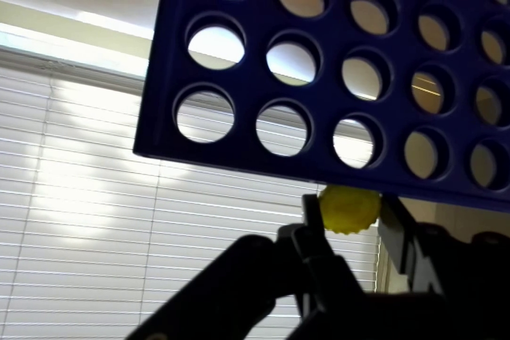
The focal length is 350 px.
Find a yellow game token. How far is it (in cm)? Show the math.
Location: (348, 210)
Opposite edges: (344, 234), (351, 187)
Size in pixels = sqrt((351 - 344)^2 + (234 - 187)^2) = 48 px
True size ≈ 2.2 cm
Distance from the camera = focal length * true size / size in pixels = 350 * 2.2 / 48 = 16.0 cm
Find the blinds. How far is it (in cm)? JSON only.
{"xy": [182, 260], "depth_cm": 67.5}
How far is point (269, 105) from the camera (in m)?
0.154
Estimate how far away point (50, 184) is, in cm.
60.6
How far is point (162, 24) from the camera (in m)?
0.145
